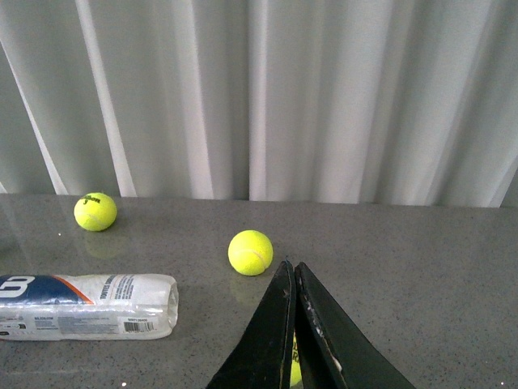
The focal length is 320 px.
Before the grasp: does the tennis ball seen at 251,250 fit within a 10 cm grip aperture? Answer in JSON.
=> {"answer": true}
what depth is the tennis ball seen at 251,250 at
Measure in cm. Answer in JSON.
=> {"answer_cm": 46.3}
